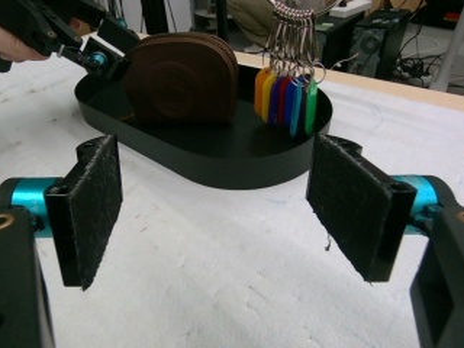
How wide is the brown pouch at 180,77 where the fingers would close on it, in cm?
10.6
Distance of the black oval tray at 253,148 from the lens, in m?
0.277
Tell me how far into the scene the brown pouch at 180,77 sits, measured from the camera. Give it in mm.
285
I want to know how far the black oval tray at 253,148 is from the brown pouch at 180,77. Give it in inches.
3.6
